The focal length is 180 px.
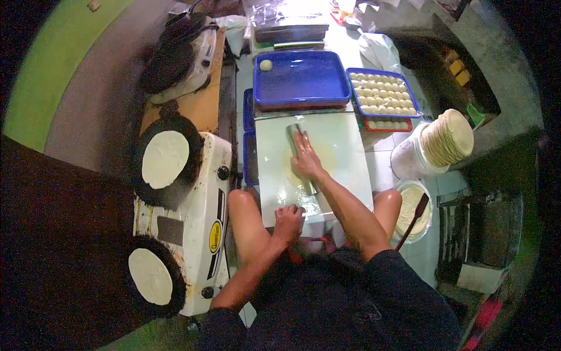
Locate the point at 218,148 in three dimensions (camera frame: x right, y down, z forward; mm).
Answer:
(-197, -92, 596)

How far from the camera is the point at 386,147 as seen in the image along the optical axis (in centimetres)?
104.3

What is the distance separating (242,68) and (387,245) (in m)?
1.457

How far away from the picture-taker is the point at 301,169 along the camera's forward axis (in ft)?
1.714

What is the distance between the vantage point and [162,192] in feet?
1.815

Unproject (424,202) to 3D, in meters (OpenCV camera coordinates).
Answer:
(0.709, 0.126, 0.632)

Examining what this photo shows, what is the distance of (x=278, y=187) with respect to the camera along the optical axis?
618 mm

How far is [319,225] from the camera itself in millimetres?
1002

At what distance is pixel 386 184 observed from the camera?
3.265ft

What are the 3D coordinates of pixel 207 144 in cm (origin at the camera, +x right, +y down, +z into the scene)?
(-23.1, -10.7, 58.0)

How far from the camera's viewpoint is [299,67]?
0.633 metres

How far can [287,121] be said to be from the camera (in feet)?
2.133

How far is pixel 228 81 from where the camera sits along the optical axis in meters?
1.240

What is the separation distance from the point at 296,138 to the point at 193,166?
356mm

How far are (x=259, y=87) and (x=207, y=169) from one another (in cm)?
36.9

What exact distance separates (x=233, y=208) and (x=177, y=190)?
20.5 cm

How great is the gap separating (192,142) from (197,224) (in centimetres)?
28.1

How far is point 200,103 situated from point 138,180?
1.361ft
